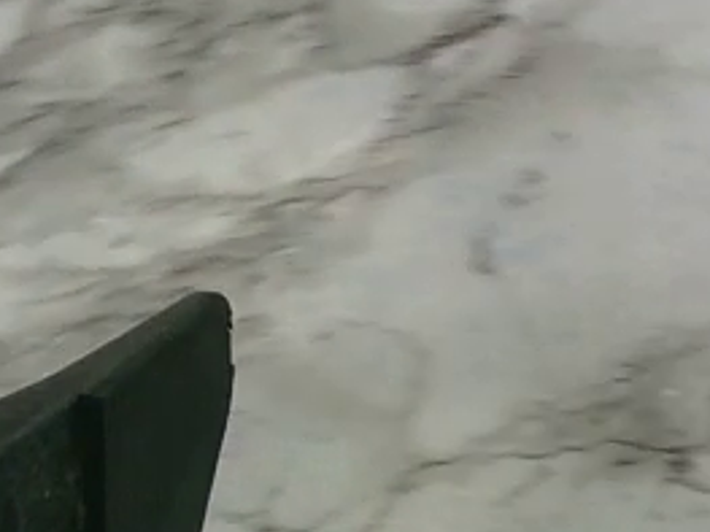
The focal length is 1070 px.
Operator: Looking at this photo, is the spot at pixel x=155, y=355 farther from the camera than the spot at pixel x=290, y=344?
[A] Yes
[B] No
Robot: B
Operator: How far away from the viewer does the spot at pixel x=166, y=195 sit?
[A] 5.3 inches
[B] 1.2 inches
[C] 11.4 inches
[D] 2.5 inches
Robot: C
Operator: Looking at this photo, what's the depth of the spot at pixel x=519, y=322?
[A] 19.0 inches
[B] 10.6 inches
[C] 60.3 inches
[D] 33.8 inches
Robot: B
